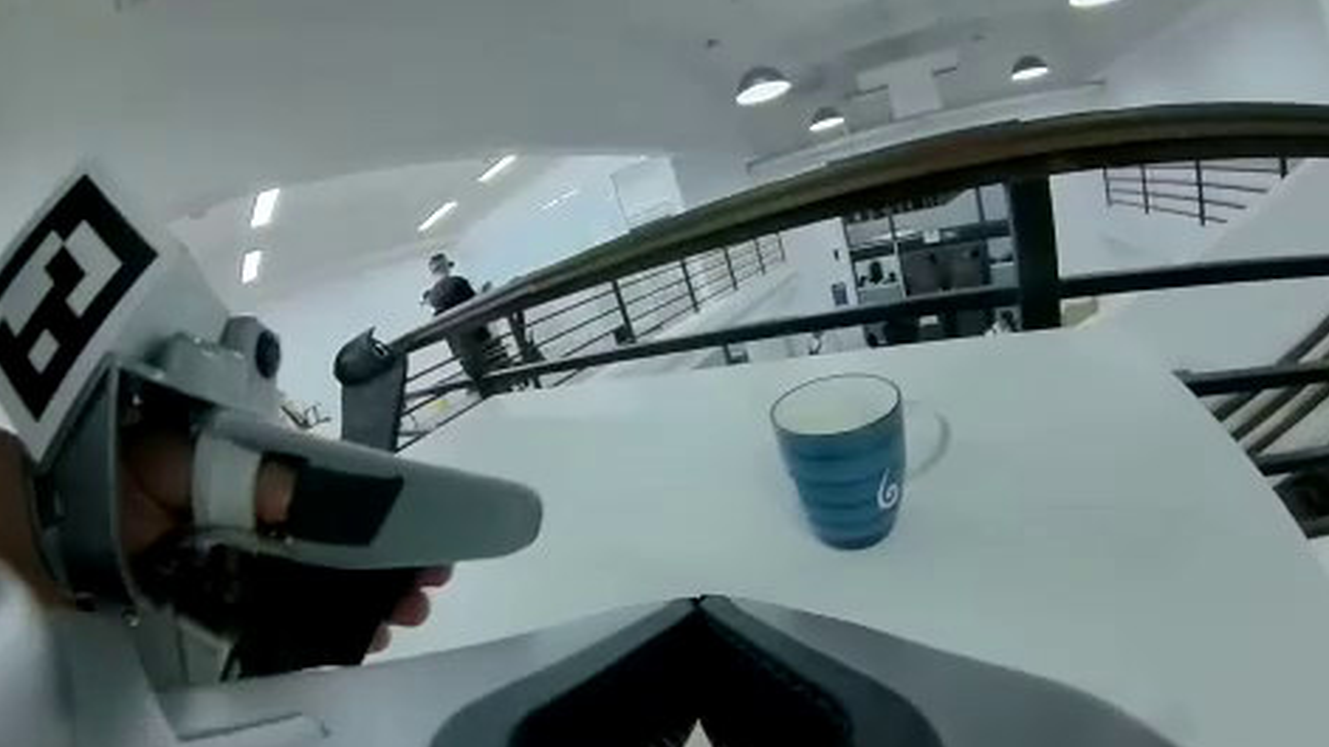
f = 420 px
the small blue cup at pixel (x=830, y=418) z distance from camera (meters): 0.251
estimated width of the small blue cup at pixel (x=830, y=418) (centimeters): 6.8
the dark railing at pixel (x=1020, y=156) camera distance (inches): 17.7
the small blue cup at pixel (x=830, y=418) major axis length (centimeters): 10.8
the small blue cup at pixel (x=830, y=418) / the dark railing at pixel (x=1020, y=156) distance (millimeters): 517
